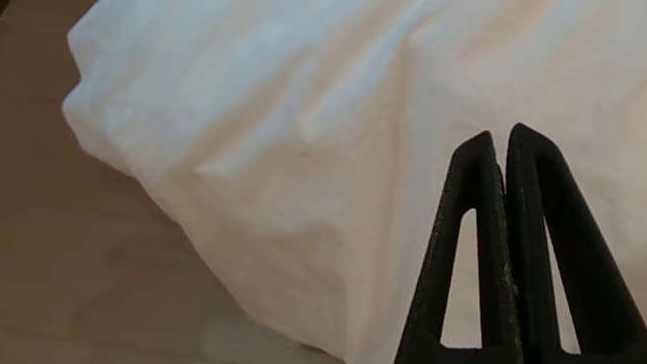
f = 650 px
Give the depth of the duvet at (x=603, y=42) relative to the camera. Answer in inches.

17.0 inches

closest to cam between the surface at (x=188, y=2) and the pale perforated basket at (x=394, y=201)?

This image doesn't seem to have a pale perforated basket in it.

